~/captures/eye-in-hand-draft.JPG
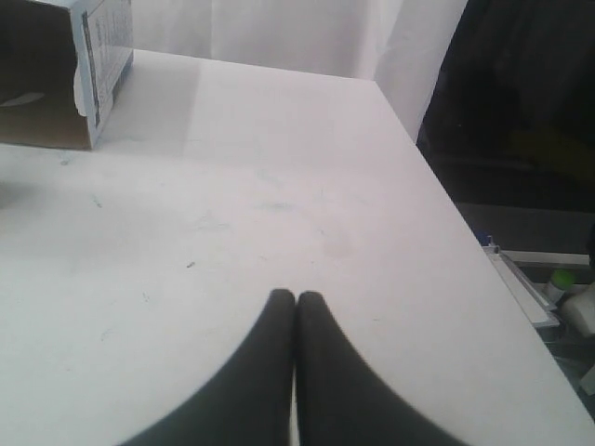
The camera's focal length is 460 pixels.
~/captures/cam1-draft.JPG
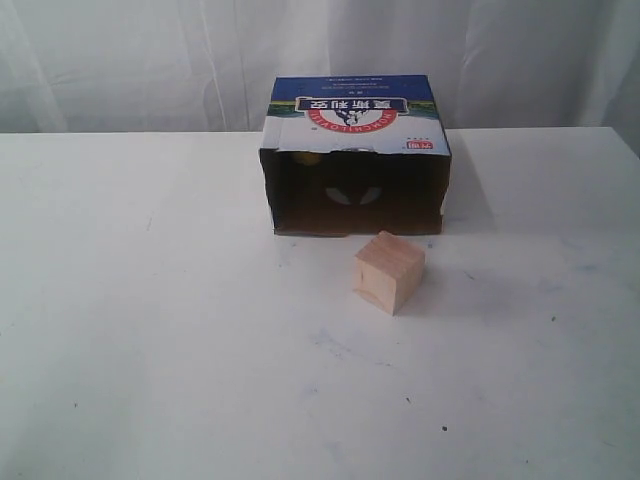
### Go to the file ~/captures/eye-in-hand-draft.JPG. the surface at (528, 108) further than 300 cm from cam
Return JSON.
{"result": false}

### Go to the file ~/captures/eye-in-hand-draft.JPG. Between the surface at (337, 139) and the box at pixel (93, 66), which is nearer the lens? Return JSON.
{"result": "box at pixel (93, 66)"}

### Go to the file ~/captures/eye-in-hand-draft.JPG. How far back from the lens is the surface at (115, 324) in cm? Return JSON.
{"result_cm": 29.9}

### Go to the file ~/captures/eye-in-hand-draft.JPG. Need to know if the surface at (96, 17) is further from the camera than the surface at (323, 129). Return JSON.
{"result": false}

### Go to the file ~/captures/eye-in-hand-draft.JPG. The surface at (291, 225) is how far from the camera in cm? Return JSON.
{"result_cm": 41.5}

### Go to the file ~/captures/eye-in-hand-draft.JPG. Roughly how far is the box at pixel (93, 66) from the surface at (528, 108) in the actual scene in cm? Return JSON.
{"result_cm": 210.2}

